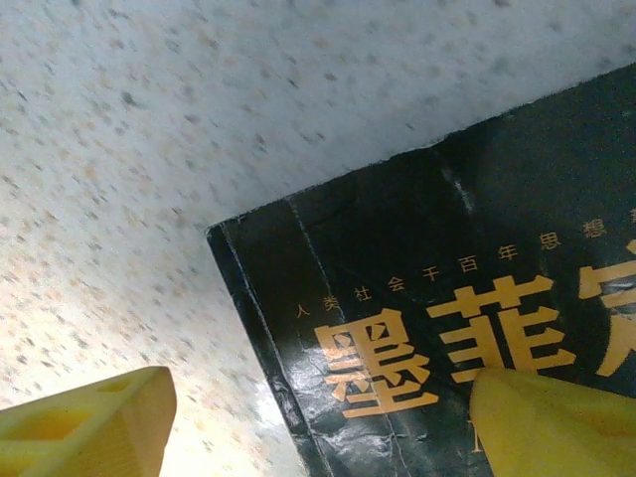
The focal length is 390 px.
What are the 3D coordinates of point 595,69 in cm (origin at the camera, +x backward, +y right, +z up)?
(-8.2, 5.9, 3.7)

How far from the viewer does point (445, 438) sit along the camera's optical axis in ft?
0.354

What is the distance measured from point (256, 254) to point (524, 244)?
0.069 metres

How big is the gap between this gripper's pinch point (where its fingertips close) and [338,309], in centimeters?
2.2

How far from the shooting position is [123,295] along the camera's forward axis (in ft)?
0.419

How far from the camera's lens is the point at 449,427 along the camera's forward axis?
0.107 metres

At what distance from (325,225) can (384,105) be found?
0.033 meters

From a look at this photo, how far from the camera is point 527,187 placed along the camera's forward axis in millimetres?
90

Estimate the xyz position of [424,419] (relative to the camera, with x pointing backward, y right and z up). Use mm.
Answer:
(-108, 29, -50)

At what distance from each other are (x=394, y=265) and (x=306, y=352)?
0.037 meters

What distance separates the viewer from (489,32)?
8.6 cm

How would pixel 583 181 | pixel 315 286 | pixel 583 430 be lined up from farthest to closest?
pixel 315 286, pixel 583 181, pixel 583 430

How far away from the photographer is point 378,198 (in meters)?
0.099

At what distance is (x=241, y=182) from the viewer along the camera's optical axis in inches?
4.26

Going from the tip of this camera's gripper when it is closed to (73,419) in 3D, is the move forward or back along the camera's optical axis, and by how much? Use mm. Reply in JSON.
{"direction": "back", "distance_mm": 22}

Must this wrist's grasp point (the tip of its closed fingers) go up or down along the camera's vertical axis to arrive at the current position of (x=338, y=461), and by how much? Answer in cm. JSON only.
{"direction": "down", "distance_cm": 3.3}

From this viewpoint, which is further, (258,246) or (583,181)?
(258,246)

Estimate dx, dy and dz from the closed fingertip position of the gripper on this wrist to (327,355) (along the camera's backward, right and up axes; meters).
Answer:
(-0.018, 0.001, 0.002)

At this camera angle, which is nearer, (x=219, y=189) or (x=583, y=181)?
(x=583, y=181)

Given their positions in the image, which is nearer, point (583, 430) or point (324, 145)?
point (583, 430)

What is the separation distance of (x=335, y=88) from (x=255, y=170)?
0.030 metres

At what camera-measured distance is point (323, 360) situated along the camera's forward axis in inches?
4.41

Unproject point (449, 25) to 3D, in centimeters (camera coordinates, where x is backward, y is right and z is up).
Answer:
(-8.7, 2.9, 4.9)

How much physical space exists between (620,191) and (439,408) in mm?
70

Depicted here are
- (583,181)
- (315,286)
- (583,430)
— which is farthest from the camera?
(315,286)

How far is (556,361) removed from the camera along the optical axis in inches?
3.81
